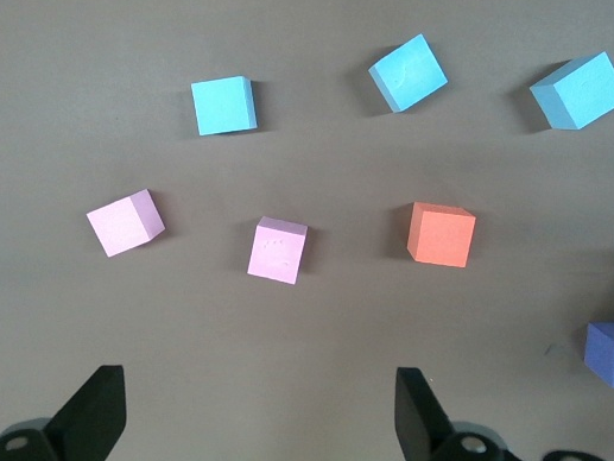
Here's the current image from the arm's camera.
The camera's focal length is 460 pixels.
- Suppose the planner mirrors the frame horizontally. Which side, right or left, holds the orange block at pixel (442,229)?
= left
- When the orange block at pixel (442,229) and the pink block at pixel (125,223) are slid together sideways, which edge of the orange block at pixel (442,229) makes contact, left or right?
= left
- From the camera's view, does the pink block at pixel (125,223) add to the count of things on the gripper's left side?
= yes
